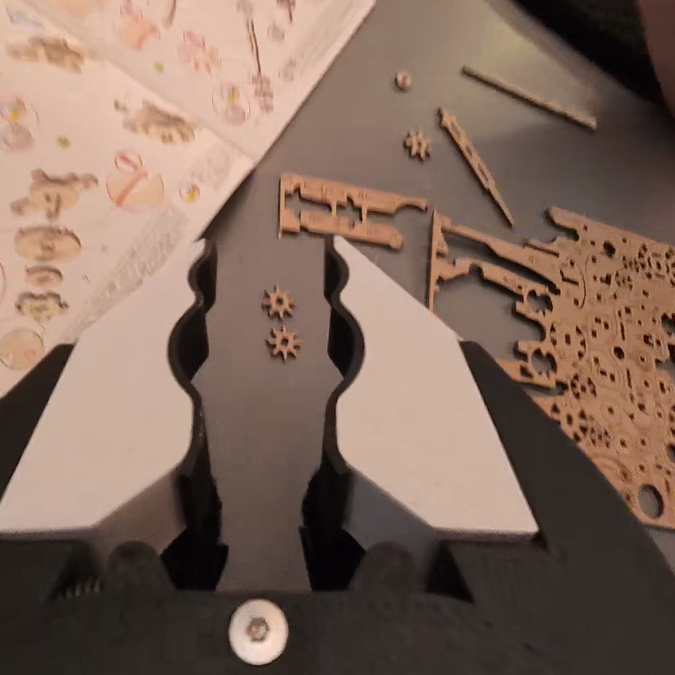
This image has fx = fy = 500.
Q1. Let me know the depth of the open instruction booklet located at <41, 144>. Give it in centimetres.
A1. Approximately 17.4 cm.

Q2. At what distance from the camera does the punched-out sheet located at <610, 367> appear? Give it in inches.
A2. Somewhere near 11.3 in.

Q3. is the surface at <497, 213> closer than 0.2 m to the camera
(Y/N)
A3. N

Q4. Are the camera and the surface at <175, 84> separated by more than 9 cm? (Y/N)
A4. Y

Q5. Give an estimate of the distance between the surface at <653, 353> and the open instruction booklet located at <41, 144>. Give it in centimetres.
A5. 32.8 cm

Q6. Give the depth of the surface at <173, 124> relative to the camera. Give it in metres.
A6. The depth is 0.203 m.

